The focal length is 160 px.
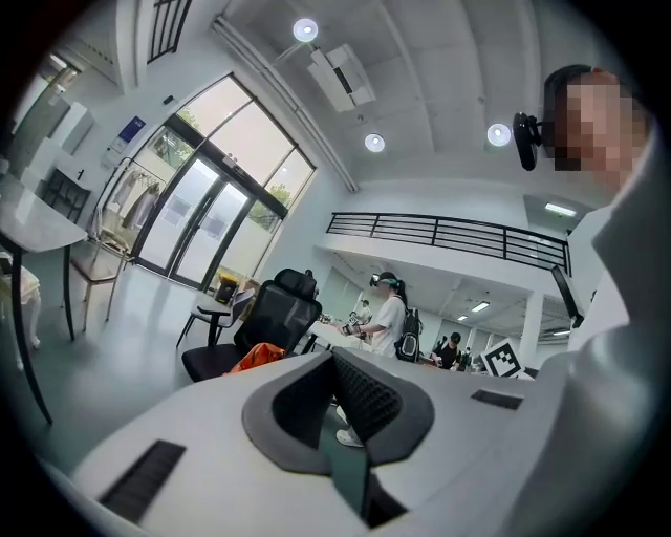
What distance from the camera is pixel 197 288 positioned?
2651 mm

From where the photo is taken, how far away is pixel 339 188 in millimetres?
4850

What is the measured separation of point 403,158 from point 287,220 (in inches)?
156.40

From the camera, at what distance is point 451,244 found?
9.276ft

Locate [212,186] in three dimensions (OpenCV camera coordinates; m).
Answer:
(-2.461, -1.629, 2.464)

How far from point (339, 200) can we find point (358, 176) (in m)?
1.072

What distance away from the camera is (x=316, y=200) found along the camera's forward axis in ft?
14.045

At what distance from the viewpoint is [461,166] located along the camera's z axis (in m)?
3.089

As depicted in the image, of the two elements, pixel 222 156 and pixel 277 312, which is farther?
pixel 222 156

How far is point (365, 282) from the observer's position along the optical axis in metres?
6.748

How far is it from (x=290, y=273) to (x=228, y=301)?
2.730m

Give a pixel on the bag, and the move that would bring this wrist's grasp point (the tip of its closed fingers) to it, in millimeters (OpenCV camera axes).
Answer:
(256,358), offset (-388, 377, 538)

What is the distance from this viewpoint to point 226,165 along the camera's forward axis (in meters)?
2.504

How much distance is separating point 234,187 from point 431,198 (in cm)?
452.5

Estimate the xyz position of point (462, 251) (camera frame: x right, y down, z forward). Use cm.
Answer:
(237.8, -31.7, 250.9)

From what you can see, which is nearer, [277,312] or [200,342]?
[277,312]

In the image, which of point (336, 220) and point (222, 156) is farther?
point (336, 220)

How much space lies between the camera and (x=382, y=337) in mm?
1191
